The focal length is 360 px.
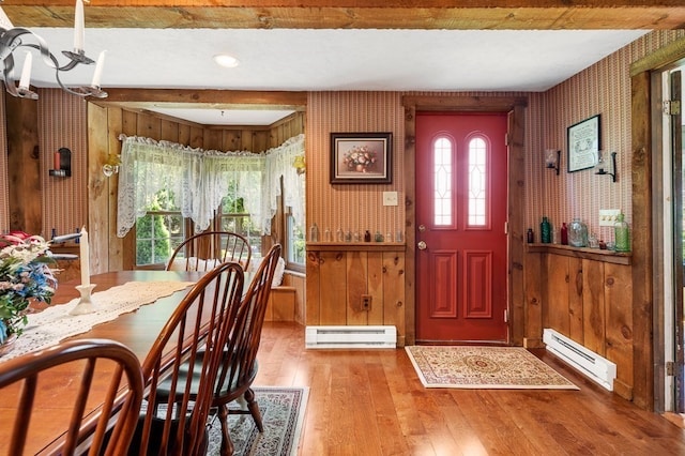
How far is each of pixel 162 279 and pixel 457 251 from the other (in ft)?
7.71

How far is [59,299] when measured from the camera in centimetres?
160

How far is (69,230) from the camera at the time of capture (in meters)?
3.05

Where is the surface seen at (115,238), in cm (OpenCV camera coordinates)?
(-217, 10, 344)

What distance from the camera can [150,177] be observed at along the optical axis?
367 centimetres

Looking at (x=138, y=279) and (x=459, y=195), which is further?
(x=459, y=195)

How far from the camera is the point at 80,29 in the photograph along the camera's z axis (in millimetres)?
1227

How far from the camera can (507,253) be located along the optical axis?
3.17 metres

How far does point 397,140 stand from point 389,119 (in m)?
0.20

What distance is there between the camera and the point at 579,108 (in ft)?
8.91

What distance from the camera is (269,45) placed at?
7.58 feet

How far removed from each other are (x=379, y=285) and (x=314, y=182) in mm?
1058

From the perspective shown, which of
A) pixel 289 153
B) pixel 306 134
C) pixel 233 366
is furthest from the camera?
pixel 289 153

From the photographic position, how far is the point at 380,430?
187 cm

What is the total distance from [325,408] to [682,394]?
2054 millimetres

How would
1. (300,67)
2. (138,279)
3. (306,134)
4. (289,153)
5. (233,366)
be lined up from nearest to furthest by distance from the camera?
(233,366)
(138,279)
(300,67)
(306,134)
(289,153)

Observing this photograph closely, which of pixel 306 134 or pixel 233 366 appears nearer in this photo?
pixel 233 366

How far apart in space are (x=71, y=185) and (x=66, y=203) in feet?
0.52

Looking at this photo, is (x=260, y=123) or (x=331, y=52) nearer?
(x=331, y=52)

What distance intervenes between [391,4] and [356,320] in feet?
7.77

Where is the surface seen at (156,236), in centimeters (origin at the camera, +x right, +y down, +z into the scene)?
(-199, 9, 386)

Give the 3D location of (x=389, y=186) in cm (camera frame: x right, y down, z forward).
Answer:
(40, -36, 312)

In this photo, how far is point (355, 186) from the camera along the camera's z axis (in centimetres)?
313
